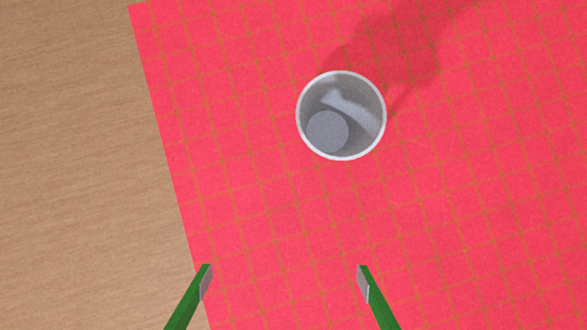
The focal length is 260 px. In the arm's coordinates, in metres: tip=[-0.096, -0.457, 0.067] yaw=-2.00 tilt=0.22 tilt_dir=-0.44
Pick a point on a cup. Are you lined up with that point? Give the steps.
Cup: pixel (340, 115)
Where the gripper would land: (285, 226)
Offset right in the picture ≈ 0.062 m
Offset up in the picture ≈ 0.127 m
Picture right, in the arm's axes = (cos(yaw), sin(yaw)) = (cos(-2.00), sin(-2.00)) = (-0.416, -0.909)
Picture up, in the arm's axes = (-sin(yaw), cos(yaw)) = (0.909, -0.416)
Move = offset right * picture right + offset up * picture up = 0.062 * (-0.416, -0.909) + 0.127 * (0.909, -0.416) = (0.090, -0.109) m
Goal = tip + move = (-0.096, -0.457) + (0.090, -0.109) = (-0.006, -0.566) m
Distance to move = sqrt(0.090^2 + (-0.109)^2) = 0.141 m
Lined up (within 0.02 m)? 0.141 >= 0.02, so no
